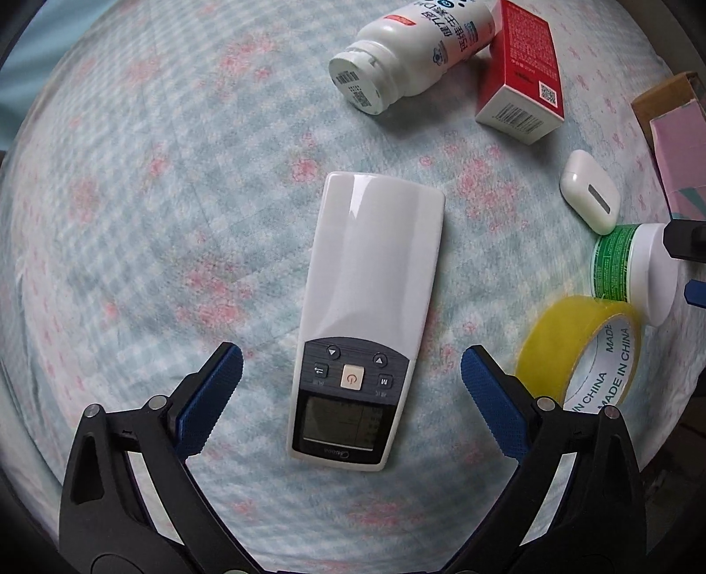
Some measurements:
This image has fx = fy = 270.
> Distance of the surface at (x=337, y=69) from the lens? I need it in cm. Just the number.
10.8
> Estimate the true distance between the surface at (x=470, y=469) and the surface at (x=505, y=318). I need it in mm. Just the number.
109
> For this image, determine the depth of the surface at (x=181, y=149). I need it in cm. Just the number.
13.0
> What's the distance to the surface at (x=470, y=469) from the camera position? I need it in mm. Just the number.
136
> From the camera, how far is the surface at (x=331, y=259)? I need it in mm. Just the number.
118
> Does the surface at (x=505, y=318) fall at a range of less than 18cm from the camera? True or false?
true
